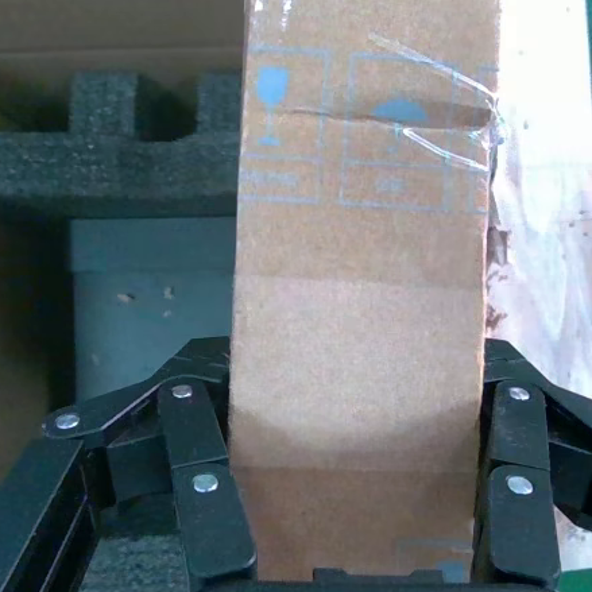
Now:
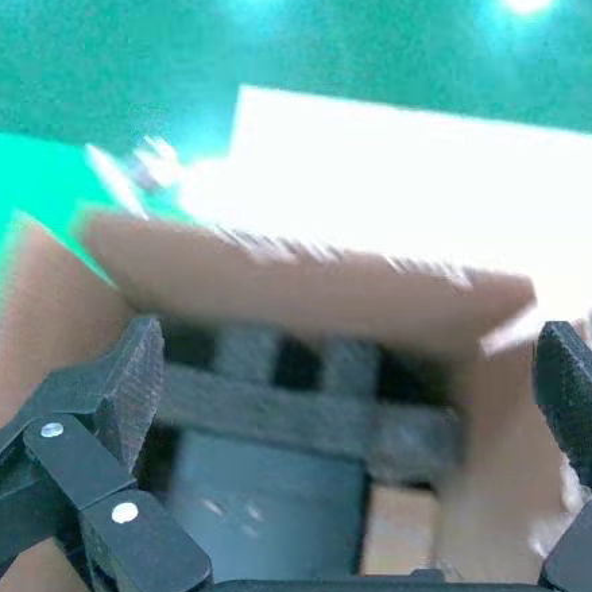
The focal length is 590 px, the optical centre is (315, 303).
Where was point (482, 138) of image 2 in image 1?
out of view
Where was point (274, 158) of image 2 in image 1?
out of view
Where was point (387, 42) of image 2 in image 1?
out of view
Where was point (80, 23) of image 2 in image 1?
out of view
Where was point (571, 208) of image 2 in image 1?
out of view
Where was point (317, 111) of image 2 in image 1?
out of view
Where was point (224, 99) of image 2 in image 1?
out of view
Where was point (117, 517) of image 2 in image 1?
on the gripper
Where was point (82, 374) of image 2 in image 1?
on the gripper
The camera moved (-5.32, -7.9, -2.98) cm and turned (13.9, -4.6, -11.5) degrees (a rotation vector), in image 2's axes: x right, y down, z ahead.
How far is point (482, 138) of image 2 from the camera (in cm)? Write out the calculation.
In image 1: out of view, so can't triangulate
Depth by eye ≈ 53.4 cm
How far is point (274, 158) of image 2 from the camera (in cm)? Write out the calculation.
In image 1: out of view, so can't triangulate
Depth by eye ≈ 52.4 cm
